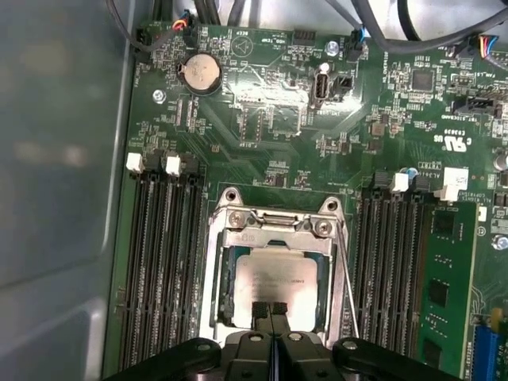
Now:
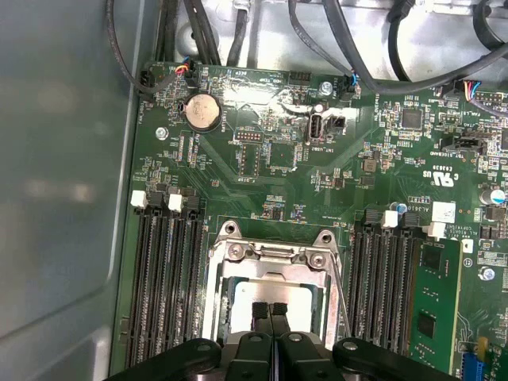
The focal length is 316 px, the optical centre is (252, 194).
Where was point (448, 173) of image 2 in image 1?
[460, 137]
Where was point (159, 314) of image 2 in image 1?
[157, 286]
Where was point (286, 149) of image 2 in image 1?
[289, 113]
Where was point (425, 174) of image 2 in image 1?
[436, 138]
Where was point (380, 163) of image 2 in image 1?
[389, 127]
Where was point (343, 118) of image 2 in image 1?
[350, 78]
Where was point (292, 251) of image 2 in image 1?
[296, 218]
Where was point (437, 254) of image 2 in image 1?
[450, 218]
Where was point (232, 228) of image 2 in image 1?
[233, 195]
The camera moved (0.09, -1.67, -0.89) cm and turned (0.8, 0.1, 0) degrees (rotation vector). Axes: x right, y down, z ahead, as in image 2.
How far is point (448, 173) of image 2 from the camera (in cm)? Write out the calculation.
In image 1: (460, 137)
Lens distortion: small
With the camera's turn undone = (460, 137) rotated by (-0.8, -0.1, 0) degrees = (459, 142)
Parallax in y = 142 - 173 = -31 px
Pixels from centre = 142 - 194 = -52 px
Depth = (focal length * move down - pixels from centre * move ahead) / parallax = (316 * (-1.67) - (-52) * (-0.89)) / (-31) = (-527.72 - 46.28) / (-31) = -574 / (-31) = 18.5 cm
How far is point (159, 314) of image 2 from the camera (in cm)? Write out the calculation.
In image 1: (157, 286)
Lens distortion: small
With the camera's turn undone = (157, 286) rotated by (-0.8, -0.1, 0) degrees = (156, 291)
Parallax in y = 291 - 314 = -23 px
Pixels from centre = 291 - 194 = 97 px
Depth = (focal length * move down - pixels from centre * move ahead) / parallax = (316 * (-1.67) - 97 * (-0.89)) / (-23) = (-527.72 - (-86.33)) / (-23) = -441.39 / (-23) = 19.2 cm
